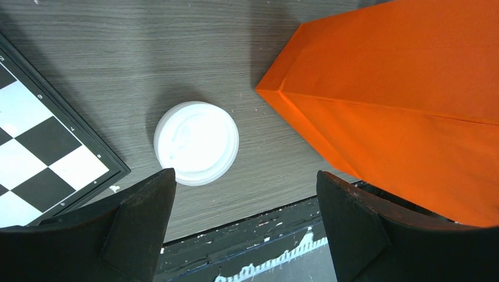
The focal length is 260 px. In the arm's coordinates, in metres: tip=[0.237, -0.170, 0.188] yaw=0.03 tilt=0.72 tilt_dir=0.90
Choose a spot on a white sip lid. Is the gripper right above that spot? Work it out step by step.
White sip lid: pixel (196, 134)
Spot straight below the gripper: (181, 120)
Offset right in the image ≈ 0.016 m
Offset up in the image ≈ -0.020 m
Image right, in the arm's axes = (cos(yaw), sin(yaw)) = (cos(0.03), sin(0.03)) = (1.000, 0.030)
Image up, in the arm's axes = (-sin(yaw), cos(yaw)) = (-0.030, 1.000)
Move = offset right * image right + offset up * image up = 0.016 * (1.000, 0.030) + (-0.020) * (-0.030, 1.000) = (0.017, -0.020) m
Target = tip + move = (0.237, -0.170) + (0.017, -0.020) = (0.254, -0.190) m
Length of the move = sqrt(0.017^2 + (-0.020)^2) = 0.026 m
Lined up (within 0.02 m)? 0.026 >= 0.02, so no
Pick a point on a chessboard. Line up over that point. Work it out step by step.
Chessboard: pixel (61, 165)
Spot straight below the gripper: (181, 120)
Offset right in the image ≈ -0.114 m
Offset up in the image ≈ -0.034 m
Image right, in the arm's axes = (cos(yaw), sin(yaw)) = (cos(0.03), sin(0.03)) = (1.000, 0.030)
Image up, in the arm's axes = (-sin(yaw), cos(yaw)) = (-0.030, 1.000)
Move = offset right * image right + offset up * image up = -0.114 * (1.000, 0.030) + (-0.034) * (-0.030, 1.000) = (-0.113, -0.037) m
Target = tip + move = (0.237, -0.170) + (-0.113, -0.037) = (0.124, -0.207) m
Length of the move = sqrt((-0.113)^2 + (-0.037)^2) = 0.119 m
Already lined up (within 0.02 m)? 0.119 >= 0.02, so no
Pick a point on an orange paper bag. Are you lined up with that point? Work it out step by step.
Orange paper bag: pixel (380, 81)
Spot straight below the gripper: (181, 120)
Offset right in the image ≈ 0.111 m
Offset up in the image ≈ 0.047 m
Image right, in the arm's axes = (cos(yaw), sin(yaw)) = (cos(0.03), sin(0.03)) = (1.000, 0.030)
Image up, in the arm's axes = (-sin(yaw), cos(yaw)) = (-0.030, 1.000)
Move = offset right * image right + offset up * image up = 0.111 * (1.000, 0.030) + 0.047 * (-0.030, 1.000) = (0.110, 0.050) m
Target = tip + move = (0.237, -0.170) + (0.110, 0.050) = (0.347, -0.120) m
Length of the move = sqrt(0.110^2 + 0.050^2) = 0.121 m
Lined up (within 0.02 m)? 0.121 >= 0.02, so no
